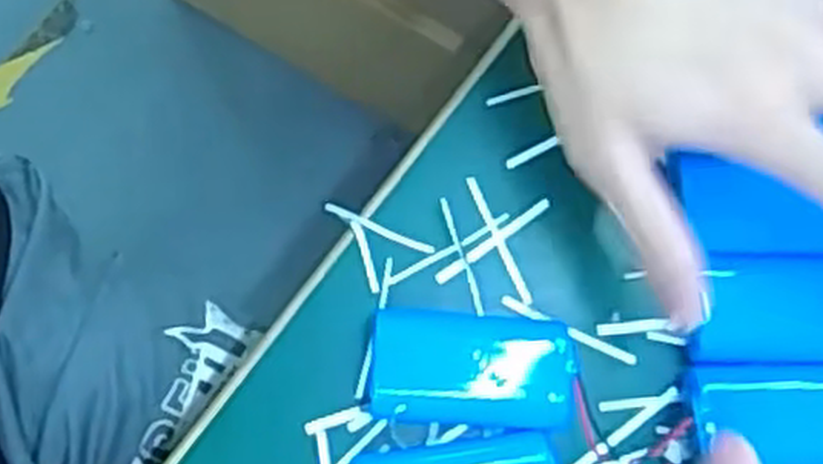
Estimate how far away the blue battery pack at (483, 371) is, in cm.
37.0
